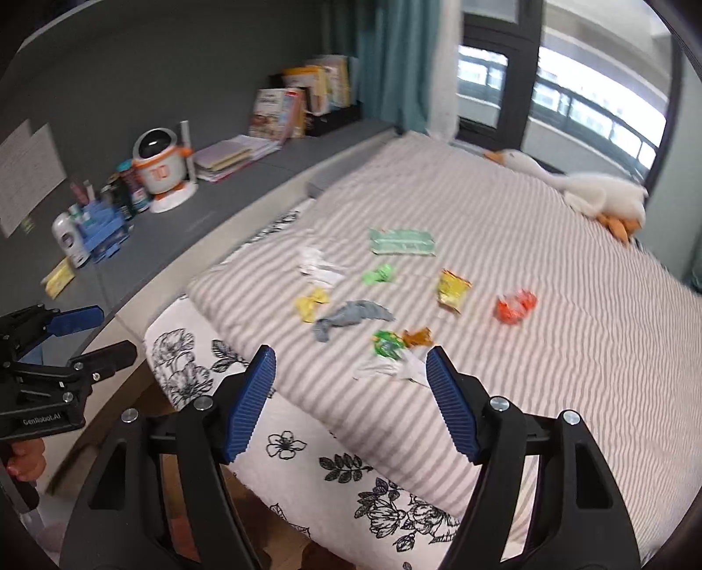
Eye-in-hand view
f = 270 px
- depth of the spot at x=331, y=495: 311 millimetres
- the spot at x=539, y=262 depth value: 595 millimetres
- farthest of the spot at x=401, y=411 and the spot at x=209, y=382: The spot at x=209, y=382
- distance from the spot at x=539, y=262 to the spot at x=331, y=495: 711 millimetres
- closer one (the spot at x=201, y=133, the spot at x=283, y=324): The spot at x=283, y=324
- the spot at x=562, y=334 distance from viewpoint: 457 millimetres
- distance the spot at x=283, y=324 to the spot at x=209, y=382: 192 millimetres
